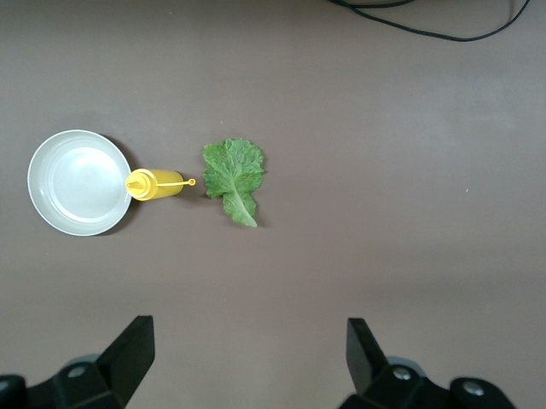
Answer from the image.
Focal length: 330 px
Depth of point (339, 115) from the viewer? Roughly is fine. Roughly 61 cm
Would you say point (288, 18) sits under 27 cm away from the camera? No
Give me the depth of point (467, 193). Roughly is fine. Roughly 62 cm
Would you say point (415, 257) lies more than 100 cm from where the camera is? No
